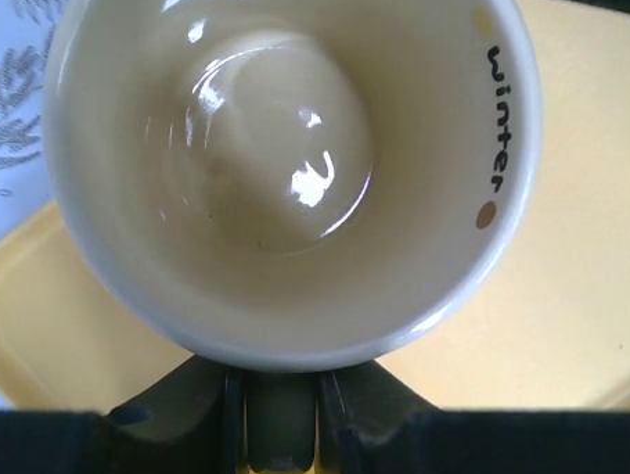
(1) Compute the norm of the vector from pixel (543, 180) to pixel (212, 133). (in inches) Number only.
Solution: 5.6
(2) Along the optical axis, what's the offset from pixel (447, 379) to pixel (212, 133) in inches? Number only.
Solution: -3.5
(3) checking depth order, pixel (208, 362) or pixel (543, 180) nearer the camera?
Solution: pixel (208, 362)
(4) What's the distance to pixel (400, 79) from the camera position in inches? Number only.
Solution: 4.7
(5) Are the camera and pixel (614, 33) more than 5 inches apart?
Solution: yes
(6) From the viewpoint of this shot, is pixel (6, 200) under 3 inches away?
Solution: no
